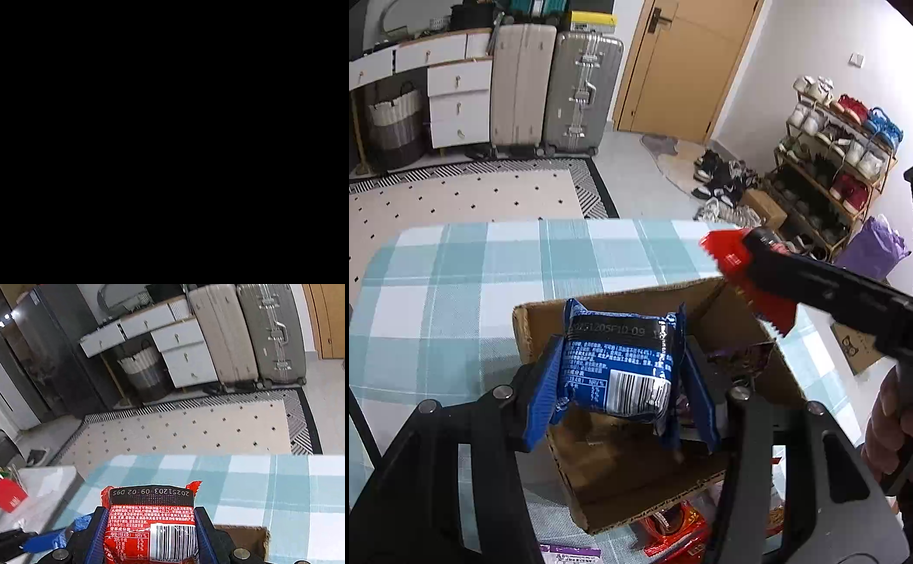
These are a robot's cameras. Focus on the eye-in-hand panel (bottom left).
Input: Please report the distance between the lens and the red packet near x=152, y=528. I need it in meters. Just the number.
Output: 0.093
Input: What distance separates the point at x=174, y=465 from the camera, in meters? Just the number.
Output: 0.453
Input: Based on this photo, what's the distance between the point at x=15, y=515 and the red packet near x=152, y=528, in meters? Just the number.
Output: 0.876
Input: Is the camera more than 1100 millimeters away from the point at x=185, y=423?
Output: Yes.
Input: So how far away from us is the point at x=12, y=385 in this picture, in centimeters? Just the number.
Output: 235.0
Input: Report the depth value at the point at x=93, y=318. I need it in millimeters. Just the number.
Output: 1993
